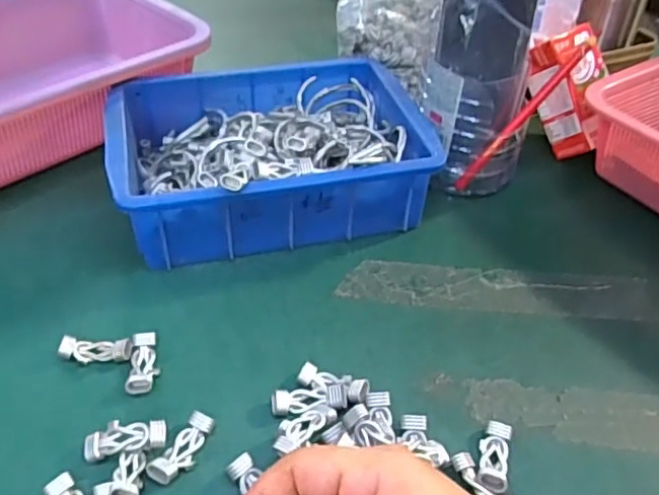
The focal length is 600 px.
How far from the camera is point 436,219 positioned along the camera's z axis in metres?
0.510

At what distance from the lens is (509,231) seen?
514mm

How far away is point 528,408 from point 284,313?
0.172m

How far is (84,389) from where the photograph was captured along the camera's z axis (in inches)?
14.71

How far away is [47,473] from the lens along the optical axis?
12.99 inches

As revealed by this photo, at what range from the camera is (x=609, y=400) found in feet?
1.253

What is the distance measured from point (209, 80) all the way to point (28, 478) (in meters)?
0.345

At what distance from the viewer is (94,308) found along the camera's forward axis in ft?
1.385

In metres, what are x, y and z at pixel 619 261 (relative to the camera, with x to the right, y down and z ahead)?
(0.231, 0.011, 0.479)

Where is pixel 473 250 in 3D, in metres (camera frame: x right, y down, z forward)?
(0.118, 0.002, 0.493)

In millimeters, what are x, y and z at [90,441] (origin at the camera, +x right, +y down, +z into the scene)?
(-134, 109, 337)

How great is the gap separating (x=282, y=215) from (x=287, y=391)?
0.447 ft

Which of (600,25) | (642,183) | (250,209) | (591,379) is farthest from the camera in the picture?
(600,25)

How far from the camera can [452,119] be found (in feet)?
1.624

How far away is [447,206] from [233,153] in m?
0.198

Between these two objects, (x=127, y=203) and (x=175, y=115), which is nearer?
(x=127, y=203)

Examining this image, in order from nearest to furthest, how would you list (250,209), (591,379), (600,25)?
(591,379), (250,209), (600,25)

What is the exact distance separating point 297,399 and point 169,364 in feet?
0.285

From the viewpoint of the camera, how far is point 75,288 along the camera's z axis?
438mm

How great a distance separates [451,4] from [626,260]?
9.69 inches

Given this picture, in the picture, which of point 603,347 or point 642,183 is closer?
point 603,347

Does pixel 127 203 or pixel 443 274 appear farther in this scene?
pixel 443 274

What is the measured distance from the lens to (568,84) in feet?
1.761
